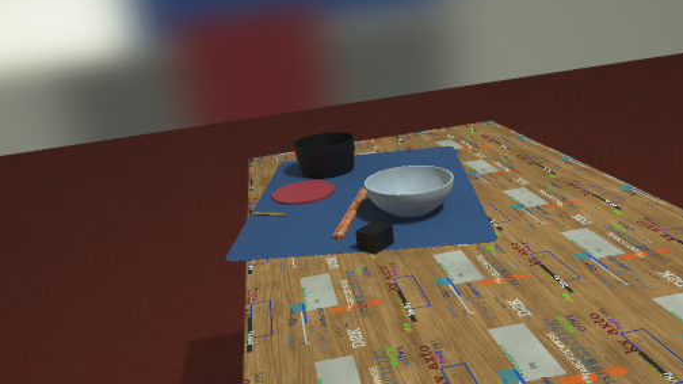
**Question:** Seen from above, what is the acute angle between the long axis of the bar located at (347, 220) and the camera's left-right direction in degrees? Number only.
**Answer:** 76

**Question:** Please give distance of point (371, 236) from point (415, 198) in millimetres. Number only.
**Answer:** 92

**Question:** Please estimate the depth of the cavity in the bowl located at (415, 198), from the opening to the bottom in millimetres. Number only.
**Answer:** 41

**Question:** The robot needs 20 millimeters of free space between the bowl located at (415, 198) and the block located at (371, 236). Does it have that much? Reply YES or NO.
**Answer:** YES

